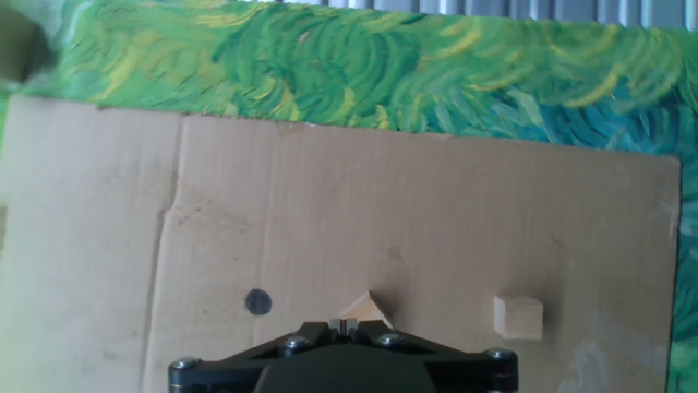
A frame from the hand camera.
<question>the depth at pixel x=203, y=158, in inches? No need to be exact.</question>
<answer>16</answer>
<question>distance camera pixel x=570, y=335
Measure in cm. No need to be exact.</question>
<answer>42</answer>
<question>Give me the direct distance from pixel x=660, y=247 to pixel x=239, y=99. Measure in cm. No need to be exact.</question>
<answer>38</answer>
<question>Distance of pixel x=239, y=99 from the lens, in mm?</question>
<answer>424</answer>
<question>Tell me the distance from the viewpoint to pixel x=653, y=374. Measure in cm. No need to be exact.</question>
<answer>42</answer>
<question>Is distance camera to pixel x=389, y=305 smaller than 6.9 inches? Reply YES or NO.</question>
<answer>NO</answer>
